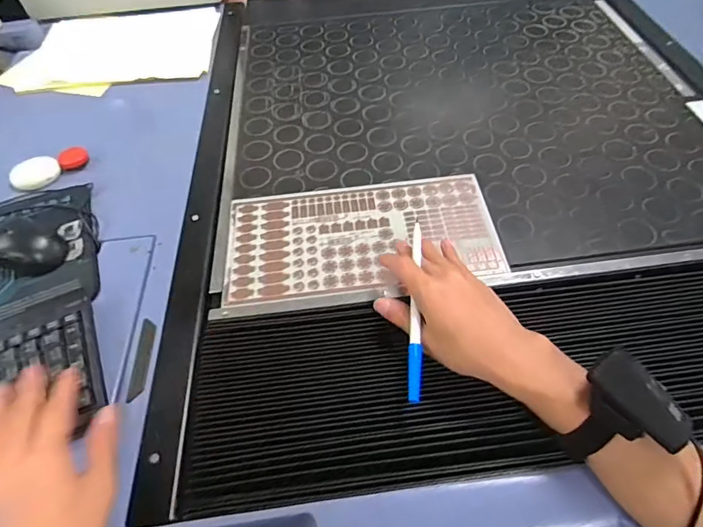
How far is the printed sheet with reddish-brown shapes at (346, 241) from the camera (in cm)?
54.2
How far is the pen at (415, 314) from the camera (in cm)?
41.3
